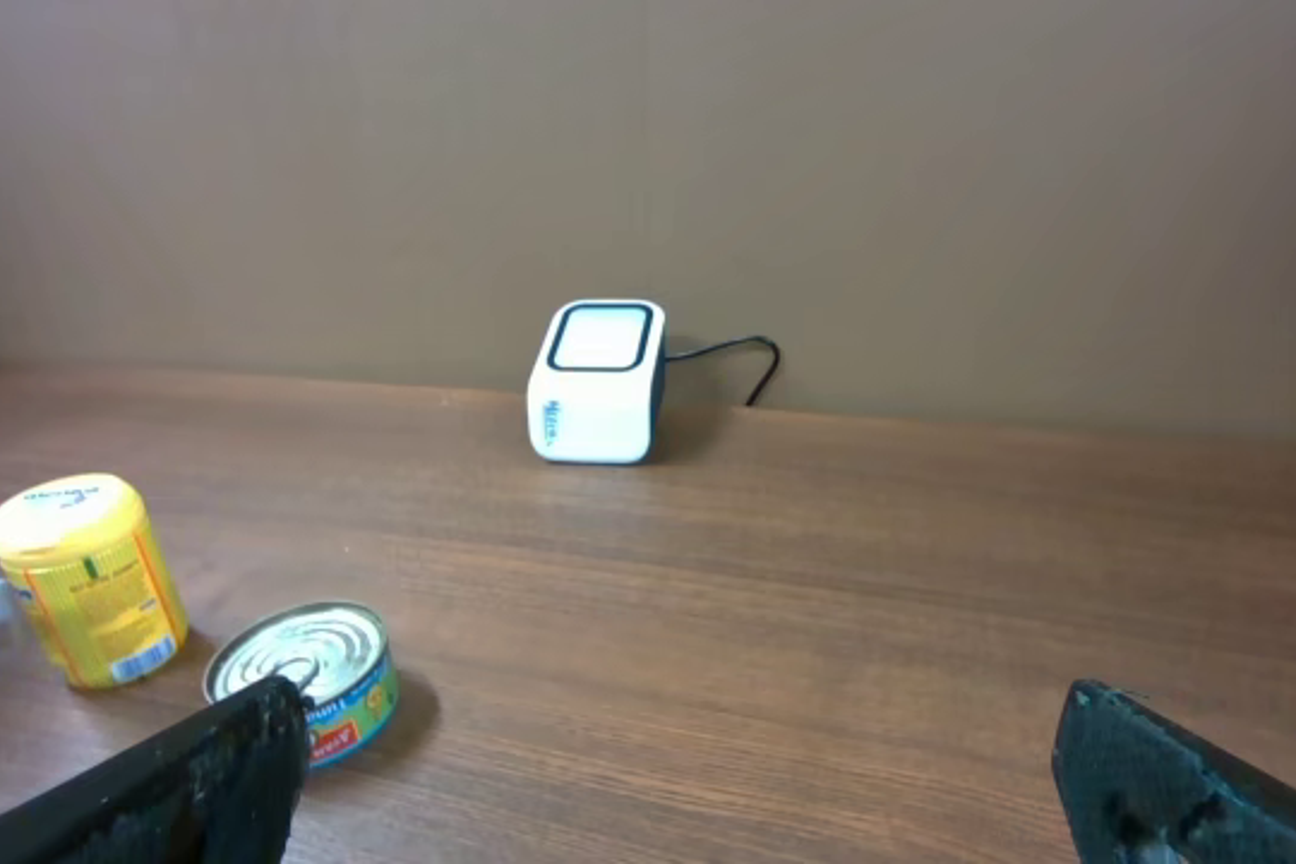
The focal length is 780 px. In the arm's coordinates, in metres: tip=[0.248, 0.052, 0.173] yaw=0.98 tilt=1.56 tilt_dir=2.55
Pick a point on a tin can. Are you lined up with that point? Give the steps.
Tin can: at (73, 536)
Spot straight below the gripper: below the image
Error right in the image ≈ -0.270 m
Error up in the image ≈ 0.212 m
Image right, in the arm's axes = (cos(yaw), sin(yaw)) = (cos(0.98), sin(0.98)) = (0.557, 0.830)
Image up, in the arm's axes = (-sin(yaw), cos(yaw)) = (-0.830, 0.557)
Move = error right × image right + error up × image up = -0.270 × (0.557, 0.830) + 0.212 × (-0.830, 0.557) = (-0.326, -0.106) m
Goal = tip + move = (0.248, 0.052) + (-0.326, -0.106) = (-0.078, -0.054) m
Distance to move = √((-0.326)² + (-0.106)²) = 0.343 m
Lined up (within 0.02 m)? 0.343 ≥ 0.02, so no
